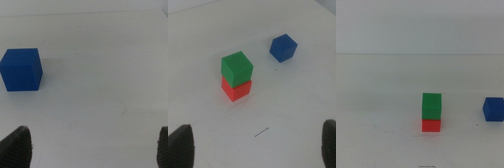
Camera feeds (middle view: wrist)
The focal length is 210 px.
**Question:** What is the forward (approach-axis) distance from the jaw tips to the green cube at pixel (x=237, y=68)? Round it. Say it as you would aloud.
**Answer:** thirty-two centimetres

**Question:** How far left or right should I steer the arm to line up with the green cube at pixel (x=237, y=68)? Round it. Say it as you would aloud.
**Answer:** left: three centimetres

